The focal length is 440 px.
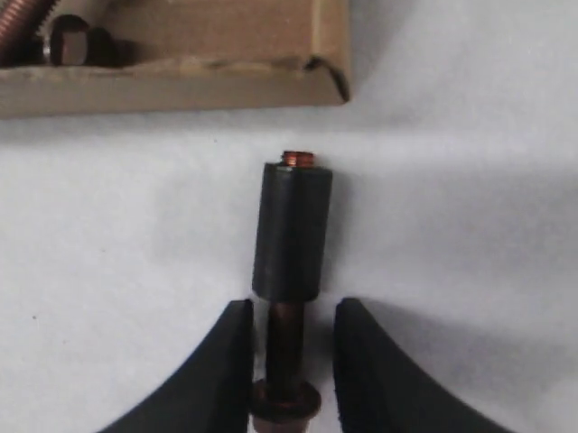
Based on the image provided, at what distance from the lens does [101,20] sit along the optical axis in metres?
0.13

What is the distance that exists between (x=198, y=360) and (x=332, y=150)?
0.07 m

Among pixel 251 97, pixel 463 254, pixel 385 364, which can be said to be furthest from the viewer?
pixel 463 254

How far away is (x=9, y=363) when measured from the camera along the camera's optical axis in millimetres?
146

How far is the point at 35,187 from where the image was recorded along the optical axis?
13.8 centimetres

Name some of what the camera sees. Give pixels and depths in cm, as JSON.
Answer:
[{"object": "box wall", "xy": [172, 76], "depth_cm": 8.2}, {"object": "black sleeve", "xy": [291, 230], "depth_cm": 10.6}, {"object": "copper bolt", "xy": [286, 400], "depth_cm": 11.2}]

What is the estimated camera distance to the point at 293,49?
12.3cm

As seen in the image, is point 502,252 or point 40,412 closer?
point 502,252

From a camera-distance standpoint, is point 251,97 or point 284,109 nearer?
point 251,97

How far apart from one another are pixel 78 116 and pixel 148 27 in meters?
0.04

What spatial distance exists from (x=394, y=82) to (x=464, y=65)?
1.9cm

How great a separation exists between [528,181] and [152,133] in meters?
0.11

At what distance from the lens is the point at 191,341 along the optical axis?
0.14 m

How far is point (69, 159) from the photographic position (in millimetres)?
136

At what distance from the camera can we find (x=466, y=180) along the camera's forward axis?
0.407ft

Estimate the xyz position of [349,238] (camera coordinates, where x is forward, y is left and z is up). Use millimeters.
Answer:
(129, -16, -12)

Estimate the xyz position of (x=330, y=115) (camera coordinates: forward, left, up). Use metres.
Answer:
(0.126, -0.010, 0.023)

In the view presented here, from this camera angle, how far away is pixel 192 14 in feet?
0.41
